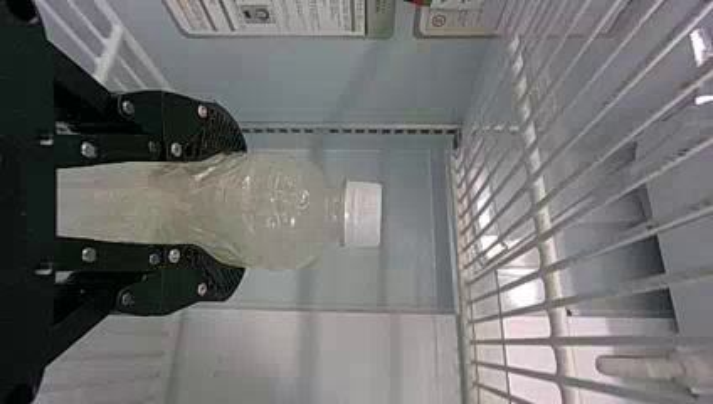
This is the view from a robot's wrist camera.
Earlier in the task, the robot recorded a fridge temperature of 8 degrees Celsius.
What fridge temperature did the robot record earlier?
The robot recorded a fridge temperature of 8 degrees Celsius.
dist the white cap near <362, 212> to the spot at <431, 101>?
roughly 22.4 centimeters
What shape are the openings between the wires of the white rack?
Long and narrow
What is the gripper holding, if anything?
A clear plastic bottle
What distance is the spot at <619, 377> from the camera at?
It's about 31.9 centimeters away.
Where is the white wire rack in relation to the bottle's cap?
The white wire rack is to the right of the bottle's cap.
